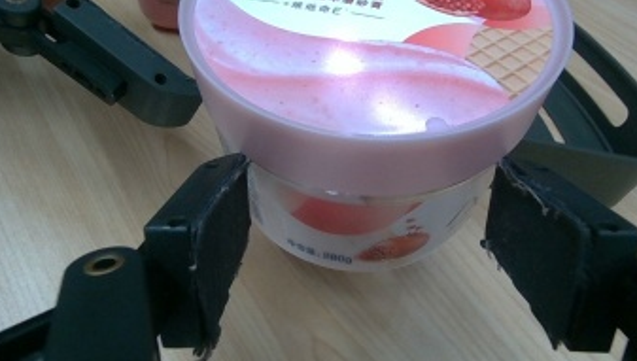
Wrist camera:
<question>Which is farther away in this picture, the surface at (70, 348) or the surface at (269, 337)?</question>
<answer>The surface at (269, 337) lies farther out.</answer>
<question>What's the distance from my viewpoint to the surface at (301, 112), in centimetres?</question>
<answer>Estimated at 7.0 centimeters.</answer>
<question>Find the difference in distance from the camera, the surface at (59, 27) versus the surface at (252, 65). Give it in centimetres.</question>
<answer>2.4 centimeters, approximately.</answer>
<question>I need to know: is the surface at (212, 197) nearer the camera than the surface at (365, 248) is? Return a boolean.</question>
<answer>true</answer>
